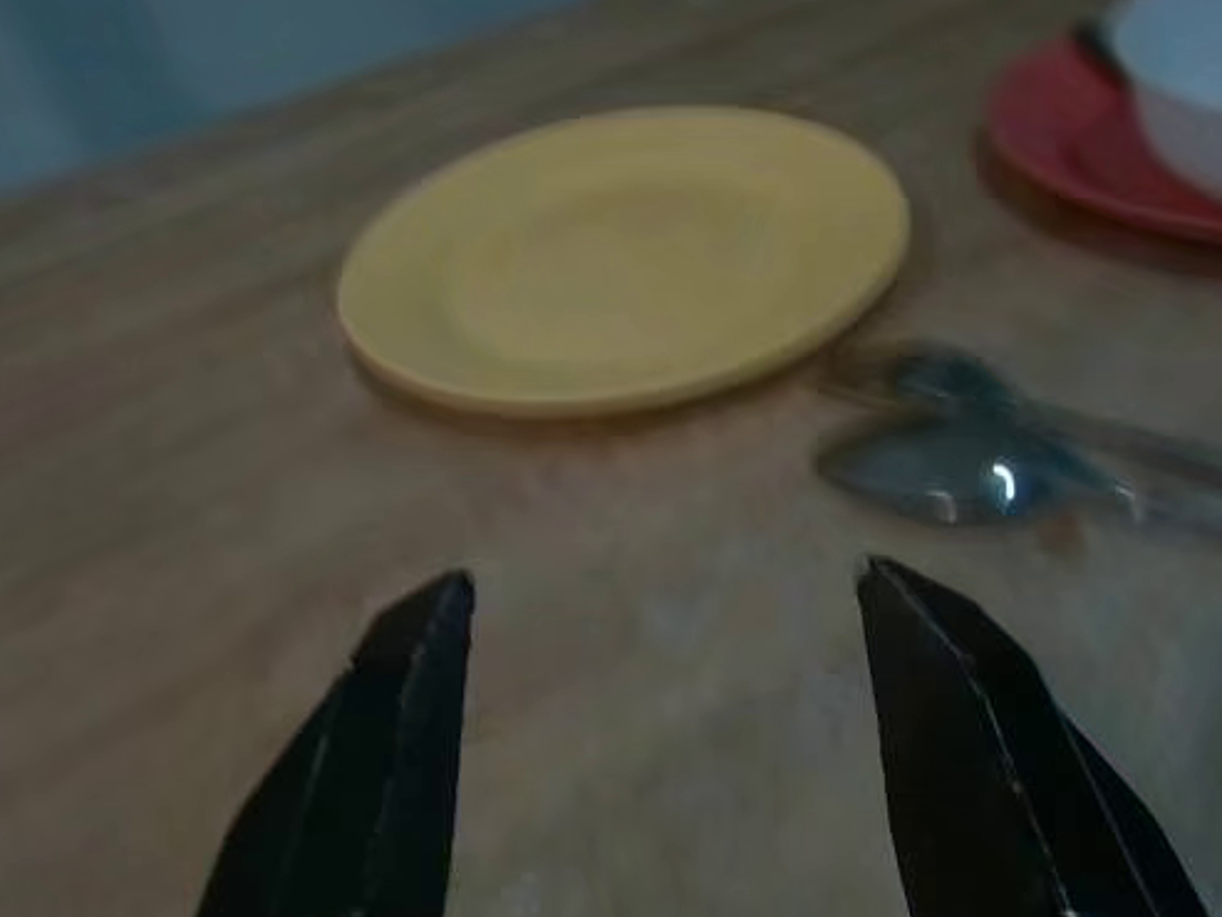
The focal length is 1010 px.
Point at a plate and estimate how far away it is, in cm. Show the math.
Pixel: (643, 258)
Edge pixels: (337, 302), (909, 220)
Apparent span = √((909 - 337)² + (302 - 220)²) = 578 px
Real span ≈ 19.5 cm
Depth = focal length × real span / apparent span = 1010 × 19.5 / 578 = 34.1 cm
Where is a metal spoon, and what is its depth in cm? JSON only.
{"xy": [935, 469], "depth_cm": 24.8}
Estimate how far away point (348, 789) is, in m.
0.073
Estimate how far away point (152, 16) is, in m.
0.806
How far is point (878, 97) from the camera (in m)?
0.426
